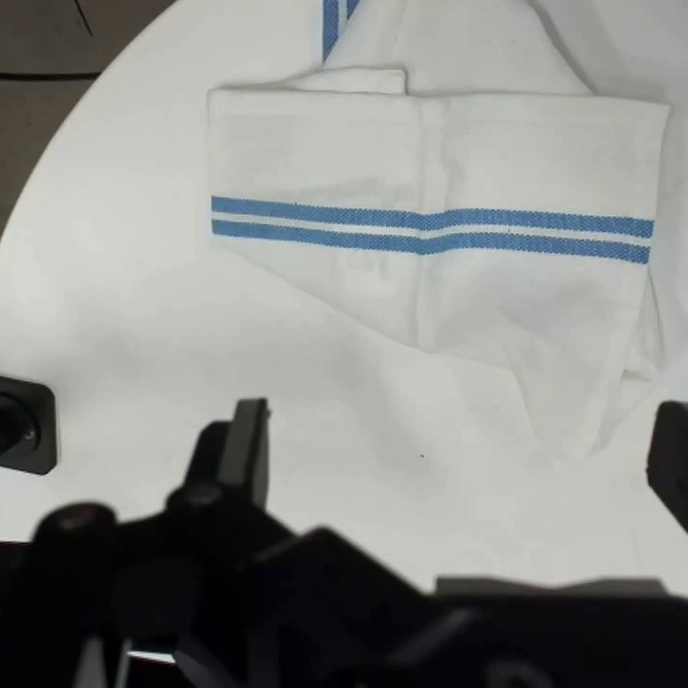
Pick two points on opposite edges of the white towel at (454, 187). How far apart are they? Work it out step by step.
Actual size ≈ 19.7 cm
Edge pixels: (367, 325), (548, 41)
Apparent size = √((548 - 367)² + (325 - 41)²) = 337 px
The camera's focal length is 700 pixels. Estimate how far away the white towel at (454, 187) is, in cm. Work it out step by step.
Depth = focal length · actual size / apparent size = 700 · 19.7 / 337 = 40.9 cm
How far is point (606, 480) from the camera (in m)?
0.458
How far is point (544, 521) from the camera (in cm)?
48.0
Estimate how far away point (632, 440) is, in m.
0.442
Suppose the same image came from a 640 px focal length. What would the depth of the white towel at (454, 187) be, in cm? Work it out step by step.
Depth = focal length · actual size / apparent size = 640 · 19.7 / 337 = 37.4 cm
